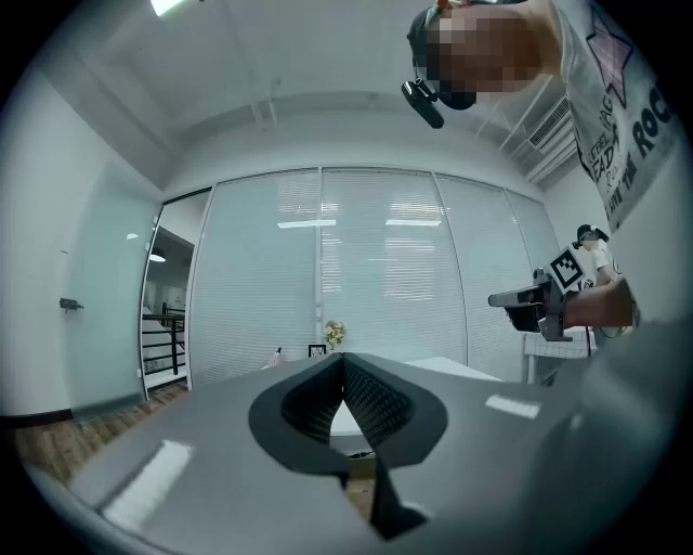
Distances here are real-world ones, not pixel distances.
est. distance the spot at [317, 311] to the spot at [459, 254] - 122.6 cm
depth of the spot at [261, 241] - 119.2 cm
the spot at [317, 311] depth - 106.5 cm
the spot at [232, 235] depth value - 119.5 cm
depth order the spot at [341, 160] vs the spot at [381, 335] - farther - the spot at [341, 160]
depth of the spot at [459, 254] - 121.0 cm
